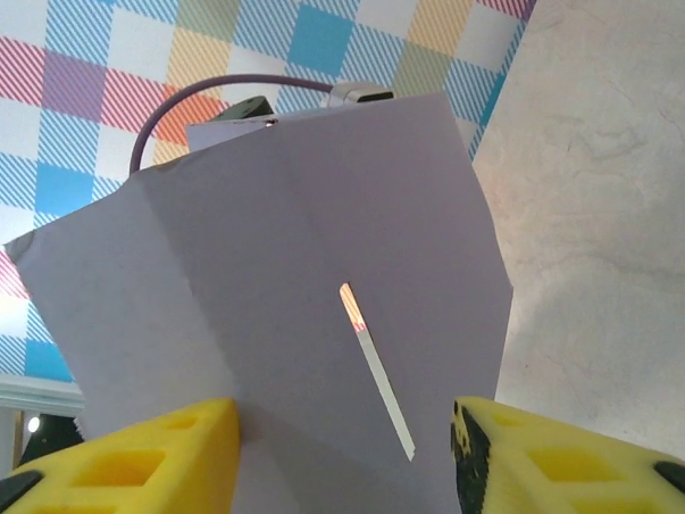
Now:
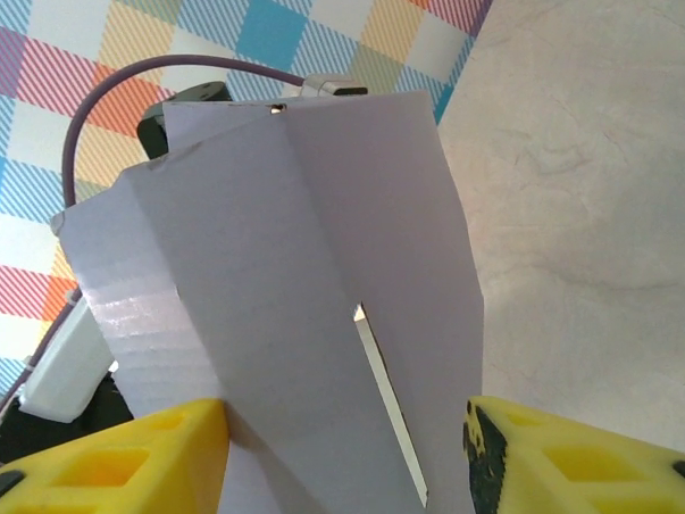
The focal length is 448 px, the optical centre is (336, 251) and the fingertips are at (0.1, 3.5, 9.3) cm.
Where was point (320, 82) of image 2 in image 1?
[345, 91]
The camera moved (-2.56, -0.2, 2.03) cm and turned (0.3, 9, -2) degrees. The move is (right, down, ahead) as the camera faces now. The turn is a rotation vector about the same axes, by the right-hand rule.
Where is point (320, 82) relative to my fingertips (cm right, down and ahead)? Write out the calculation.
Match in image 1: (345, 91)
Lens distortion: small
Without the rotation = (345, 91) rotated by (-0.3, -9, 2) degrees = (280, 92)
Disparity in x = 280 - 320 = -40 px
Pixels from centre = 280 - 336 = -56 px
Depth = (focal length * move right - pixels from centre * move ahead) / disparity = (448 * (-2.56) - (-56) * 2.03) / (-40) = (-1146.88 - (-113.68)) / (-40) = -1033.2 / (-40) = 25.8 cm
Right of the camera = (x - centre x) * depth / focal length = (320 - 336) * 25.8 / 448 = -0.9 cm
Down from the camera = (y - centre y) * depth / focal length = (82 - 251) * 25.8 / 448 = -9.7 cm
Offset = (right, down, depth) - fingertips = (-0.9, -9.7, 25.8) - (0.1, 3.5, 9.3) = (-1.0, -13.2, 16.5) cm
Between the fingers? no
